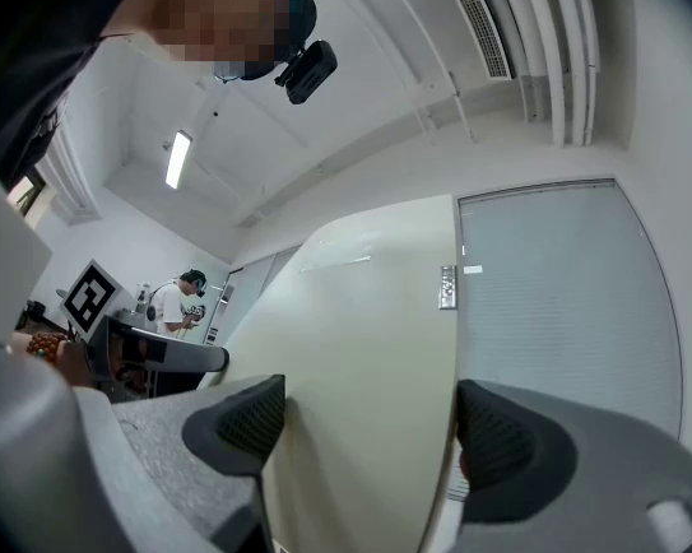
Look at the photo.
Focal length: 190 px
The spot at pixel x=398, y=200 is at a depth of 1.48 m.
Straight-line distance, the spot at pixel x=311, y=203 to the slab seen at x=362, y=373: 2.70 m.
The range offset of the spot at pixel x=414, y=112 beyond the slab seen at x=362, y=373 is 1.36 m.
Comparing the spot at pixel x=219, y=156 with the spot at pixel x=402, y=195, the object at greater depth is the spot at pixel x=219, y=156.
